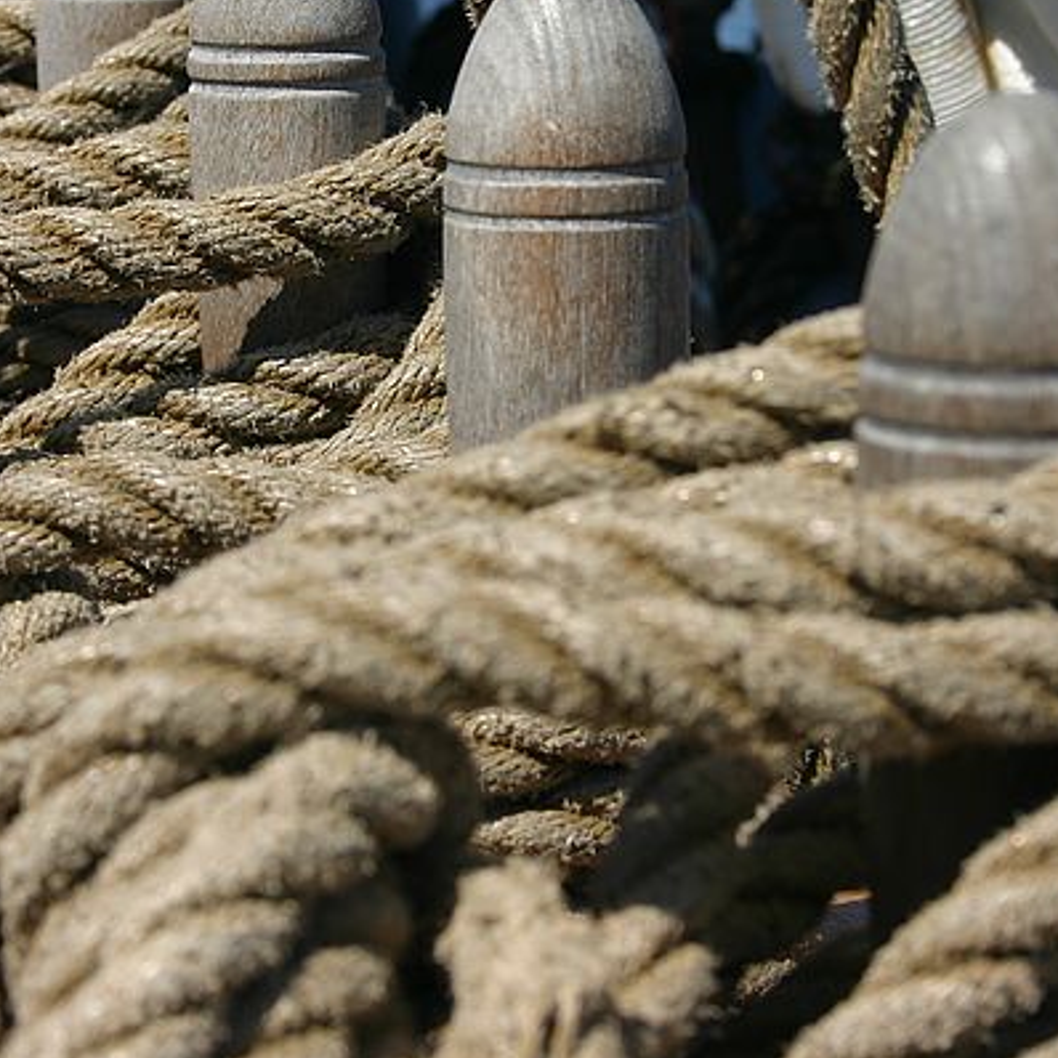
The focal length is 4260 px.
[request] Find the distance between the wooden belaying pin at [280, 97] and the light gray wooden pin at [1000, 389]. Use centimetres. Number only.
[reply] 37.2
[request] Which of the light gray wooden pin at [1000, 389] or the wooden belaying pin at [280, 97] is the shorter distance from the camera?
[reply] light gray wooden pin
